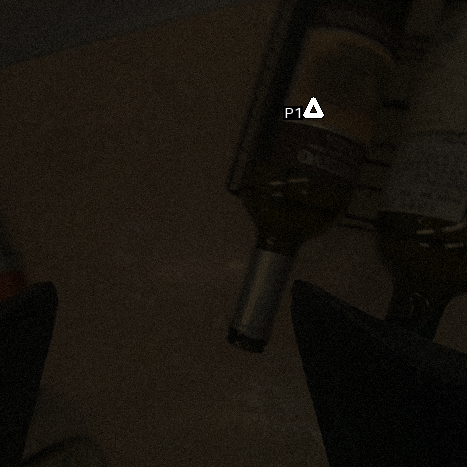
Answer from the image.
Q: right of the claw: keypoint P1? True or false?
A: true
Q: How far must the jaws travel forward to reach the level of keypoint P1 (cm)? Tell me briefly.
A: Roughly 14.6 cm ahead of the tips.
